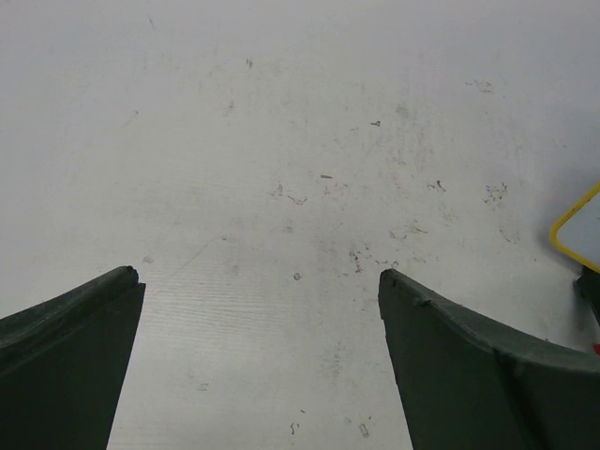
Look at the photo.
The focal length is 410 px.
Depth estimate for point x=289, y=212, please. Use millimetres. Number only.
400

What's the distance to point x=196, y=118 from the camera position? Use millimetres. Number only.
410

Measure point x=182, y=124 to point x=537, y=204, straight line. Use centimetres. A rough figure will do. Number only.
40

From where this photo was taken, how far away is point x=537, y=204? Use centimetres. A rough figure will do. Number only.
47

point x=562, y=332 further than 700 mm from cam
no

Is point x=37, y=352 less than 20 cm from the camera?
yes

